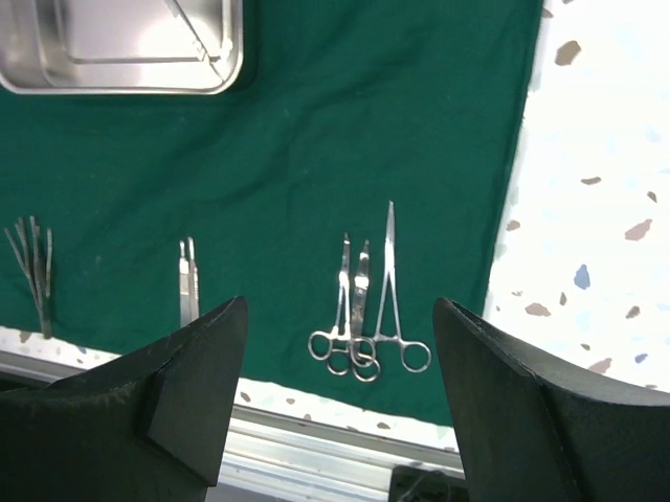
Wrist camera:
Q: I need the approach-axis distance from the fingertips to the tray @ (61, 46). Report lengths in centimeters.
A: about 31.9 cm
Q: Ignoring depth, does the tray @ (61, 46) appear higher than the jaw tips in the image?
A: yes
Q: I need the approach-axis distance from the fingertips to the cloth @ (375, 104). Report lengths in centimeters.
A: about 22.8 cm
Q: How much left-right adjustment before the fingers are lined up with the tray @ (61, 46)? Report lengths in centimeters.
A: left 26.7 cm
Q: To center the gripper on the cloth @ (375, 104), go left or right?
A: right
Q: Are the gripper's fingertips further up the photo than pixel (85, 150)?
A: no
